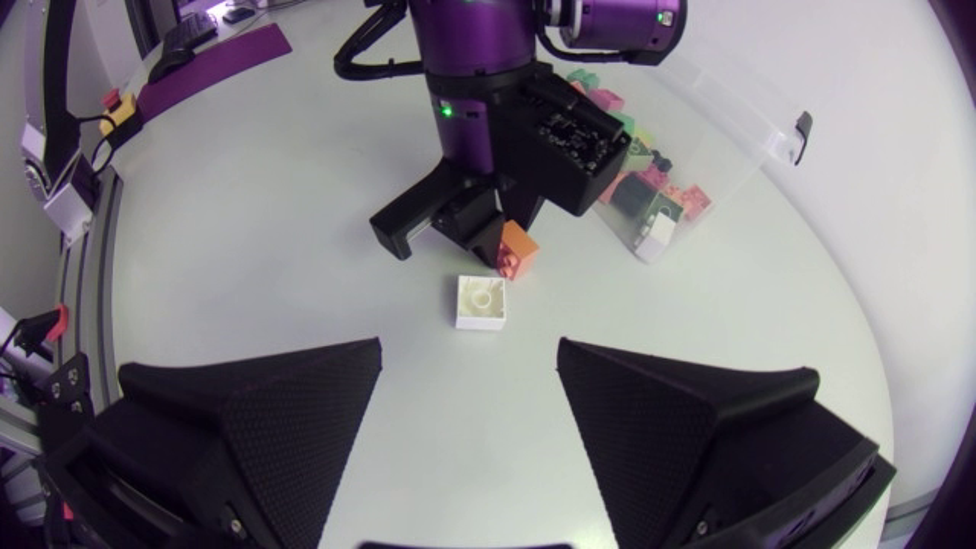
the white brick seen at (x=481, y=299), width
Use inches. Digits only. 1.3
Work out how far the container seen at (x=732, y=153) is from the camera's viewpoint. Use inches. Digits only. 6.3
